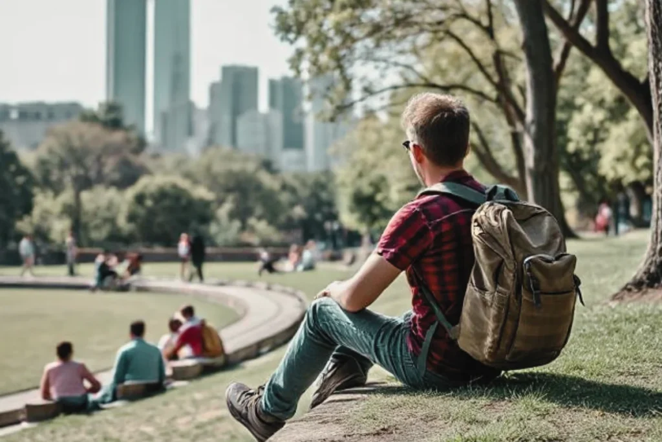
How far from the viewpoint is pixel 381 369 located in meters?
6.84

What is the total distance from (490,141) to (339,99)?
18.5 metres

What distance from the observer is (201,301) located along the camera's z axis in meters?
25.5

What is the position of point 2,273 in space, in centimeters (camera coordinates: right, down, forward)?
(-1498, 239, 4231)

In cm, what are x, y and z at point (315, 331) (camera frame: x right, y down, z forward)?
(-7, 53, 445)

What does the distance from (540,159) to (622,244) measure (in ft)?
24.2

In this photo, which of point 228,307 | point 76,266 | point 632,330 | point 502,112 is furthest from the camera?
point 76,266

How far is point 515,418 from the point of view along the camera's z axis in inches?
149

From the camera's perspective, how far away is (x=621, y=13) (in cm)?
3262

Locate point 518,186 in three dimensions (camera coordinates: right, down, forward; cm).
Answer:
(508, -95, 2519)

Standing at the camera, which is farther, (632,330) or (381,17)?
(381,17)

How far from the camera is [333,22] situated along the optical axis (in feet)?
58.5

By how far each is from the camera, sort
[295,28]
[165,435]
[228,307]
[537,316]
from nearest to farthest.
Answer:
[537,316], [165,435], [295,28], [228,307]

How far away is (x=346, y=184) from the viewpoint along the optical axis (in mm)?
70188

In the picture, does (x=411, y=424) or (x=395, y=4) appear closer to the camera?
(x=411, y=424)

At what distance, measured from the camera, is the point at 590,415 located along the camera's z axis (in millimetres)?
3852

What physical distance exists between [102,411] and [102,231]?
5732cm

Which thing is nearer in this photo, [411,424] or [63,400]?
[411,424]

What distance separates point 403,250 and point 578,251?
18.8 m

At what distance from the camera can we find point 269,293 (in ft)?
82.7

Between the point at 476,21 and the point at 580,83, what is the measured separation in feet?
58.9

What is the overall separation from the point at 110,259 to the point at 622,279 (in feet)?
81.8

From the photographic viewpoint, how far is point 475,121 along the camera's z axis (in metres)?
30.5
